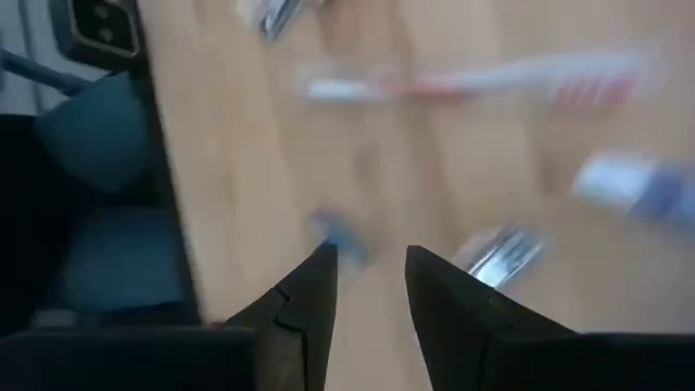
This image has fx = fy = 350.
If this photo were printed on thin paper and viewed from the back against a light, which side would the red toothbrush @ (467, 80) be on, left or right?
left

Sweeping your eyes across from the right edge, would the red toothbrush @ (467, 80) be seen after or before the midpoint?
before

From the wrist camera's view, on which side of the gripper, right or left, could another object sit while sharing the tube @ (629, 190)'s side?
right

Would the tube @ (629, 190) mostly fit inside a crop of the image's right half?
yes

